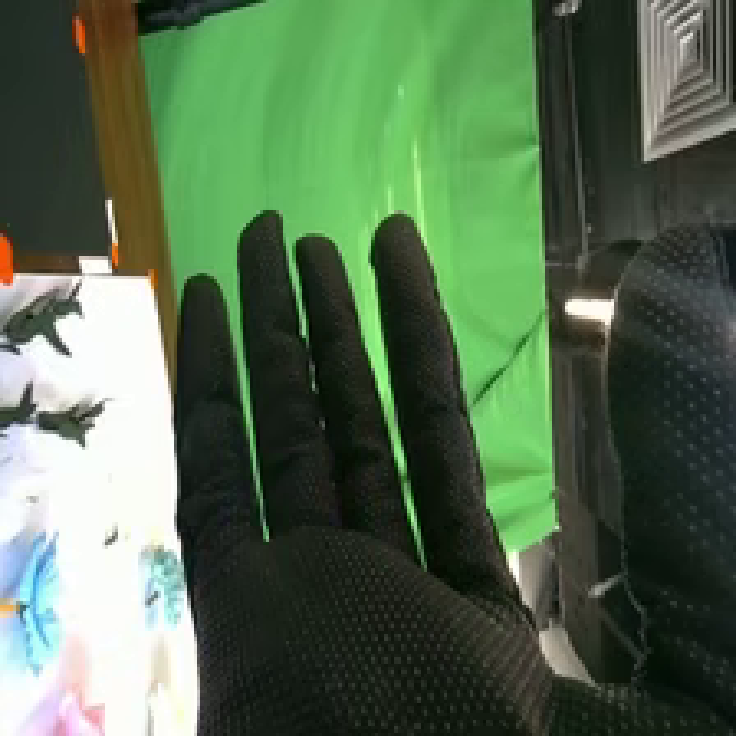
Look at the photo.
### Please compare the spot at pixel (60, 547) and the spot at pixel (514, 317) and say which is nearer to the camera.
The spot at pixel (60, 547)

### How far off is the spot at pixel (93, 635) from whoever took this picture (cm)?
26.7 cm

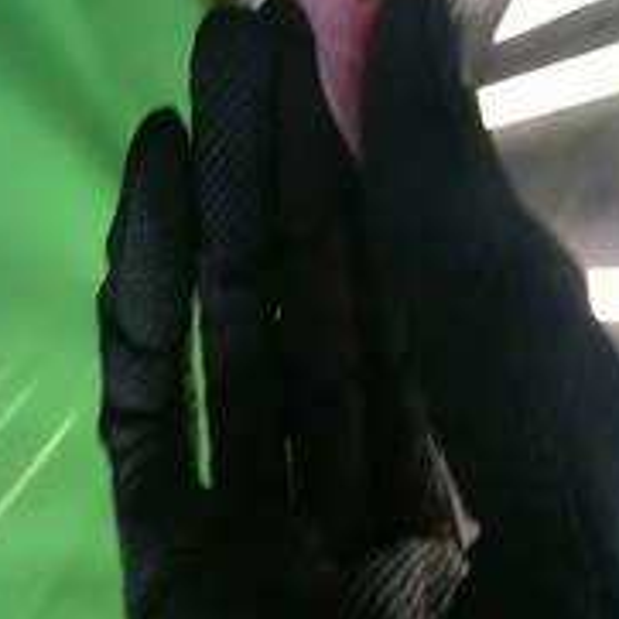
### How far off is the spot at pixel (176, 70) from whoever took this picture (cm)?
118.1 cm

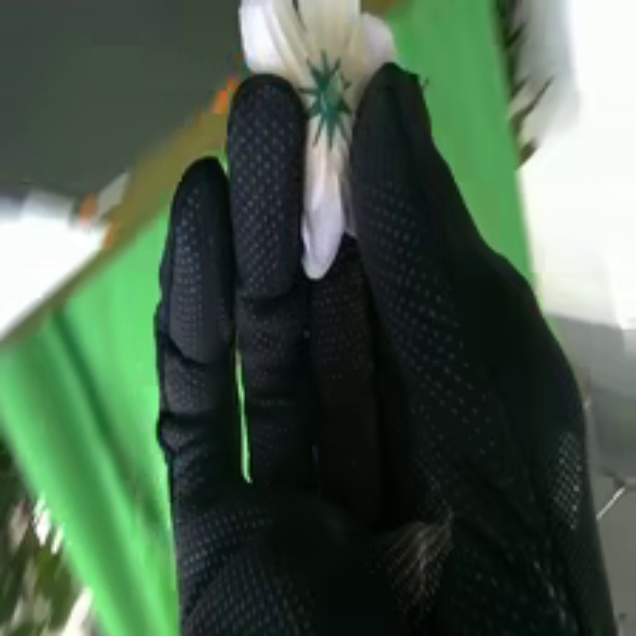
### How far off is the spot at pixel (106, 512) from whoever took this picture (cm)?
119.9 cm

